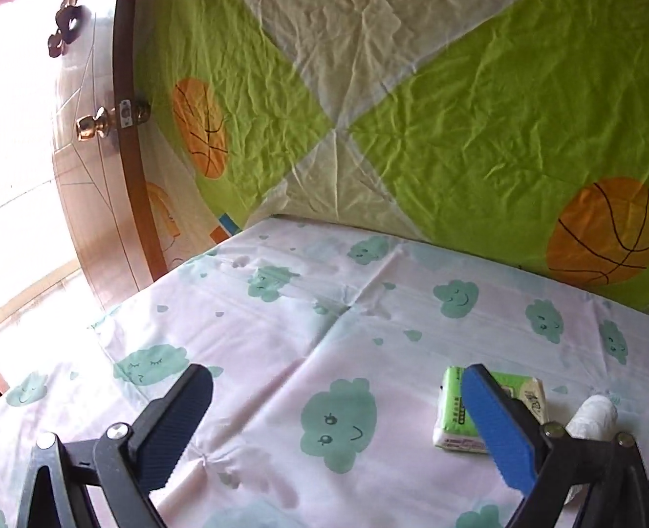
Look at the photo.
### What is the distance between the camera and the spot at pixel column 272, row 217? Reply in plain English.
44.7 centimeters from the camera.

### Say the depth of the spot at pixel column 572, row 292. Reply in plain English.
25.4 centimeters, roughly.

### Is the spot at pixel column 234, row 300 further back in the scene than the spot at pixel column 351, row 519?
yes

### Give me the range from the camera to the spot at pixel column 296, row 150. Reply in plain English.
Depth: 34.8 centimeters.

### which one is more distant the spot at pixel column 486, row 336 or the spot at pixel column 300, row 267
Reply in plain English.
The spot at pixel column 300, row 267, it's more distant.

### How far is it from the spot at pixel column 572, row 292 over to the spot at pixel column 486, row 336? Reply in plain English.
About 15.4 centimeters apart.

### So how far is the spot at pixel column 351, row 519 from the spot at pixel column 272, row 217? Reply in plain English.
It's about 40.3 centimeters.

